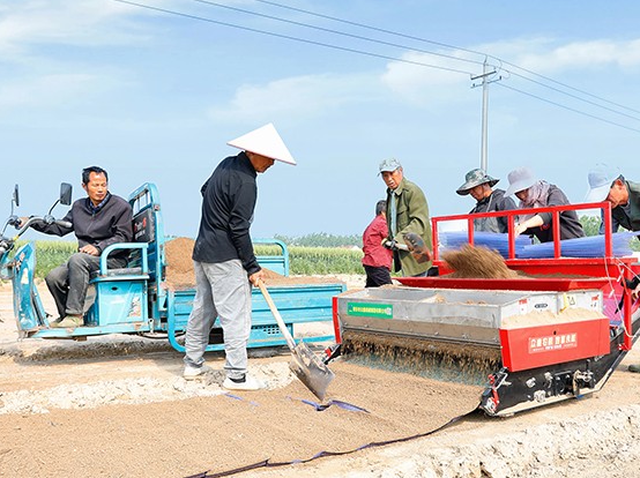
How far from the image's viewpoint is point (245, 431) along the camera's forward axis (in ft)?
13.8

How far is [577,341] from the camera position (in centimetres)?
492

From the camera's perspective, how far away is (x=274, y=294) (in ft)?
22.4

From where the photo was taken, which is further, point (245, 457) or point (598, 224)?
point (598, 224)

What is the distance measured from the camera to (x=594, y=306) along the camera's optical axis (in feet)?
16.8

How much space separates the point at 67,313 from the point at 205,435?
2.80m

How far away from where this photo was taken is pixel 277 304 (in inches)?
267

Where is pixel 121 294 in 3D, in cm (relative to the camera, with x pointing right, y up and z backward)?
(-178, -50, -639)

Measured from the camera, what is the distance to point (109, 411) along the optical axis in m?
4.63

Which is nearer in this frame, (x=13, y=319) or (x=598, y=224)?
(x=598, y=224)

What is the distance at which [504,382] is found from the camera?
4494mm

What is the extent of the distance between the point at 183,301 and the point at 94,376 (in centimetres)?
103

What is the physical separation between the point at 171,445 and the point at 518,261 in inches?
129

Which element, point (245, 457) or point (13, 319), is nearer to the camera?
point (245, 457)

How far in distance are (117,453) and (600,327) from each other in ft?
11.1

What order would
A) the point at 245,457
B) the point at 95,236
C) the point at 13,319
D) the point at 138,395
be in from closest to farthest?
1. the point at 245,457
2. the point at 138,395
3. the point at 95,236
4. the point at 13,319

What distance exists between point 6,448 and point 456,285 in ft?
11.2

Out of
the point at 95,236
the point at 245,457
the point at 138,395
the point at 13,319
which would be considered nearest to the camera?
the point at 245,457

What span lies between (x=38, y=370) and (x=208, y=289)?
6.48 ft

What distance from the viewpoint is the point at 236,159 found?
17.8ft

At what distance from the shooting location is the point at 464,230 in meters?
6.35

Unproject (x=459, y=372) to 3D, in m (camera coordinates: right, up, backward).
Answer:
(0.95, -0.91, -4.88)

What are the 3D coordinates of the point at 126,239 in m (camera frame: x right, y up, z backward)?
(-1.83, -0.01, -6.73)
